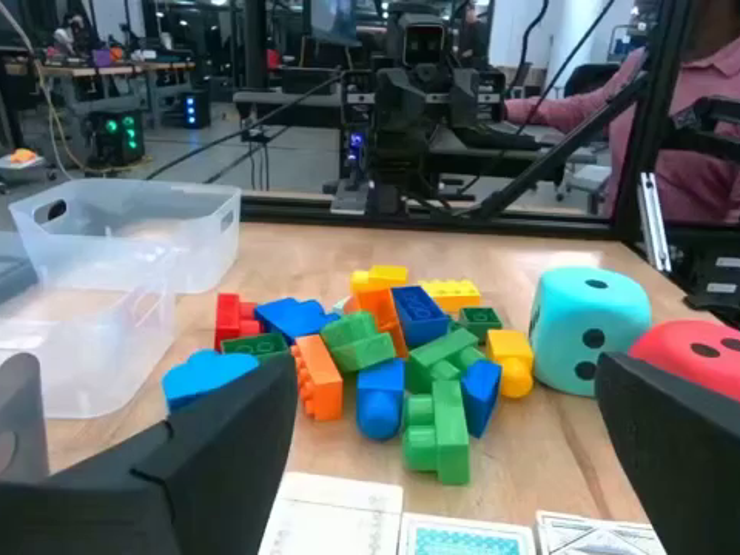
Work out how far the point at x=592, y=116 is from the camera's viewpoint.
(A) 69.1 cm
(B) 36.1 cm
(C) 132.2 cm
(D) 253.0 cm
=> (A) 69.1 cm
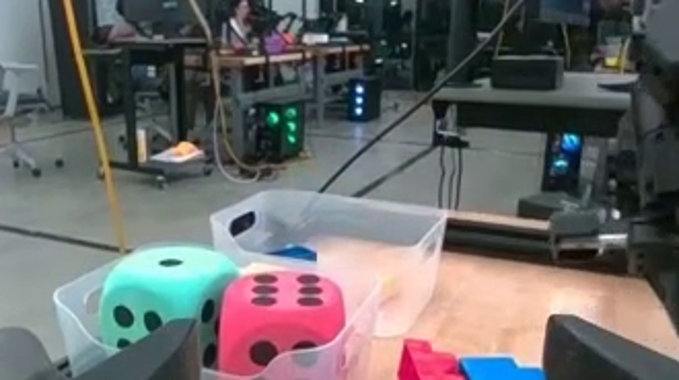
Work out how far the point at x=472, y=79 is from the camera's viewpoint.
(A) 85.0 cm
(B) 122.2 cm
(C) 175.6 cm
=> (B) 122.2 cm
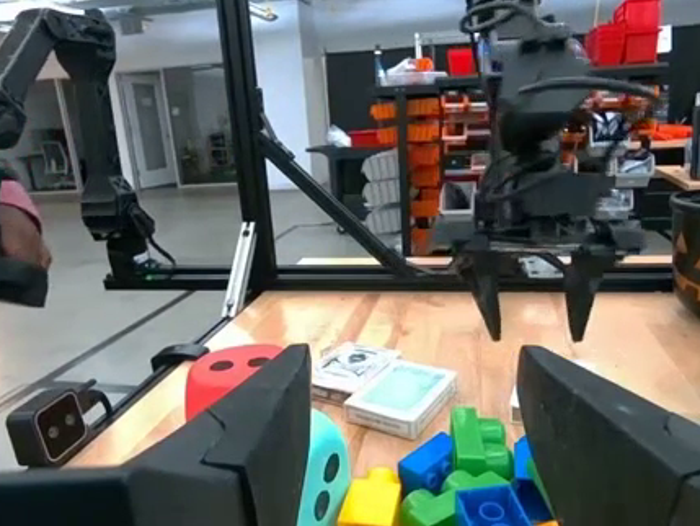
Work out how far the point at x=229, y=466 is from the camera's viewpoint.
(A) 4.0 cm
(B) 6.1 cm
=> (B) 6.1 cm
